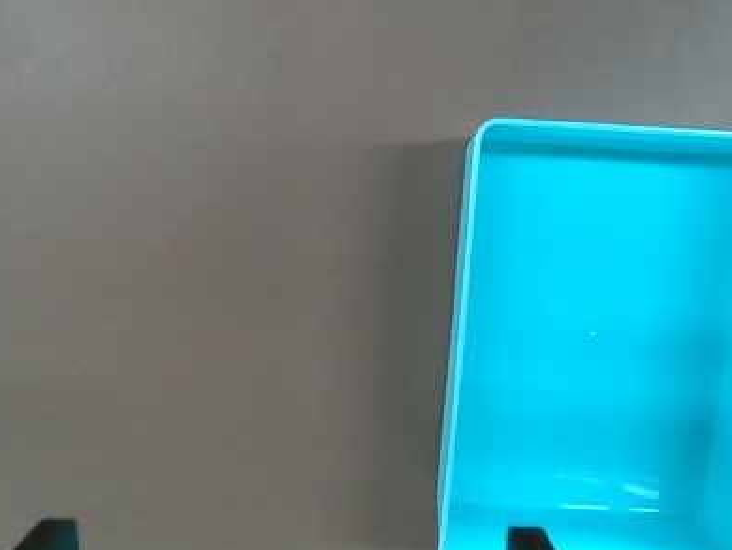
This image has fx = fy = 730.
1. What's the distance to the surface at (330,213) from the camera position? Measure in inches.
approx. 22.2 in
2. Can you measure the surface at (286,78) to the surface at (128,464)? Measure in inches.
approx. 13.3 in
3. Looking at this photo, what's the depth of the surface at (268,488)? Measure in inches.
approx. 23.7 in
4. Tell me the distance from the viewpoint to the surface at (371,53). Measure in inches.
approx. 21.4 in
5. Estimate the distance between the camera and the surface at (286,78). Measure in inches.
approx. 21.5 in
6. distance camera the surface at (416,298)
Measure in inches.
approx. 22.7 in
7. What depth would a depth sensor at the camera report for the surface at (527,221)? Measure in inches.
approx. 22.3 in
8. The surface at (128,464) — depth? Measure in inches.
approx. 23.5 in
